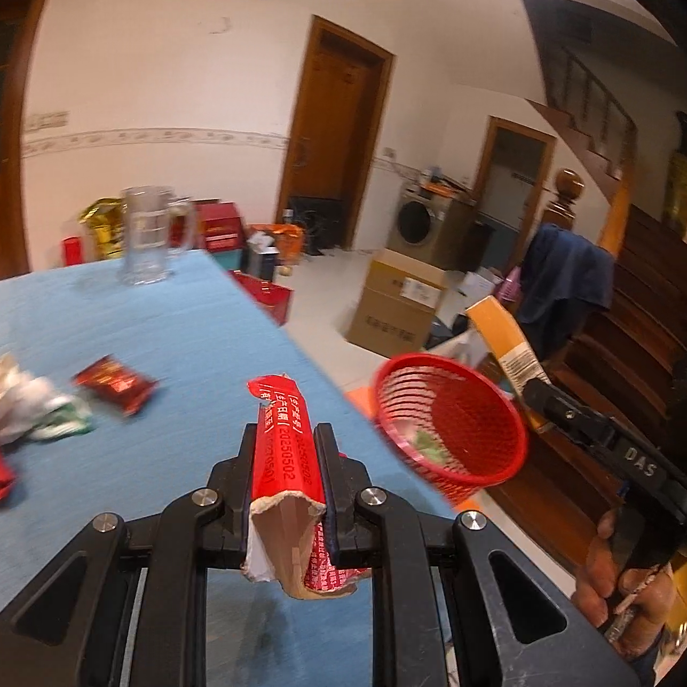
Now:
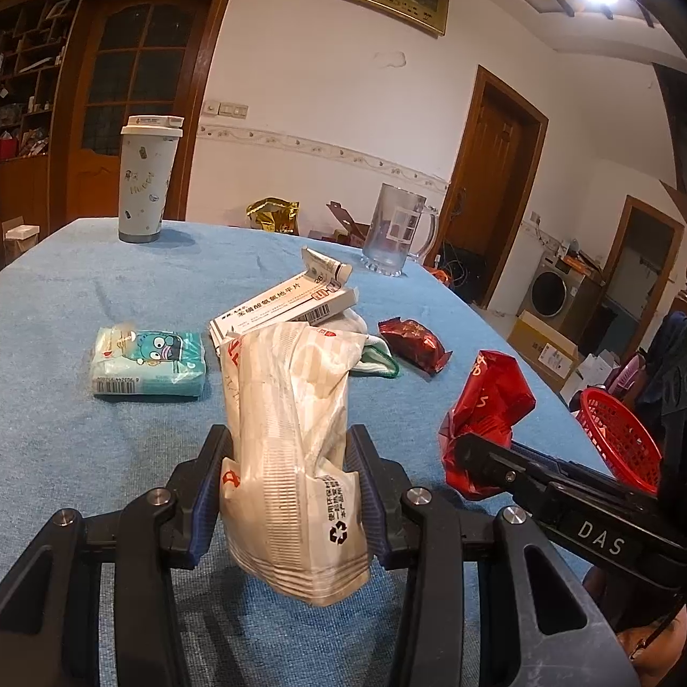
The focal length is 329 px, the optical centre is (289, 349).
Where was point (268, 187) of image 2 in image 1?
[98, 188]
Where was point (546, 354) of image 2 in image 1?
[408, 288]
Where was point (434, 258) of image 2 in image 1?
[282, 213]
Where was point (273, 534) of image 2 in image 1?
out of view
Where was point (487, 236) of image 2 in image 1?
[339, 180]
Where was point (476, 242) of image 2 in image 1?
[328, 188]
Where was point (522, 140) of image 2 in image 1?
[367, 80]
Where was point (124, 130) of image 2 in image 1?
out of view
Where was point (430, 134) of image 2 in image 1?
[261, 93]
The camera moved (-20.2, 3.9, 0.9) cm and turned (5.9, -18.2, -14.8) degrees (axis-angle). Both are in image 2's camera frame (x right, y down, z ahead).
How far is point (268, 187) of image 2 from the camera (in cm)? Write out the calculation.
Match in image 1: (98, 188)
Lens distortion: too large to triangulate
Estimated depth ≈ 192.7 cm
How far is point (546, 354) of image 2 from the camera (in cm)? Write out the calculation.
Match in image 1: (408, 288)
Lens distortion: too large to triangulate
Estimated depth ≈ 124.4 cm
